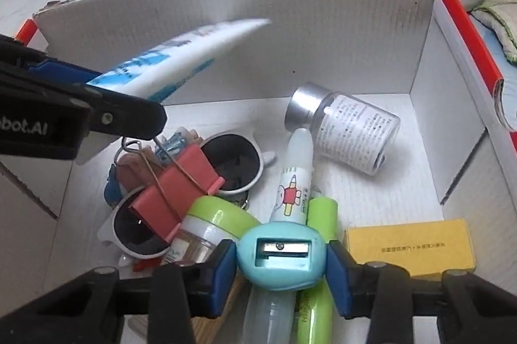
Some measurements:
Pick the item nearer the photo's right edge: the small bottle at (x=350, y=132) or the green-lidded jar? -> the small bottle
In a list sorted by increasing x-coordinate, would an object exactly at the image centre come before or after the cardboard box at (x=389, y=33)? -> before
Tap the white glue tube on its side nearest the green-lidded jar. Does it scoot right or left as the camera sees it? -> right
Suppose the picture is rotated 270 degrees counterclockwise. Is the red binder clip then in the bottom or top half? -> top
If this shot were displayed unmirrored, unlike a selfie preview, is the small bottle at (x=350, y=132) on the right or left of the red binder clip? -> right
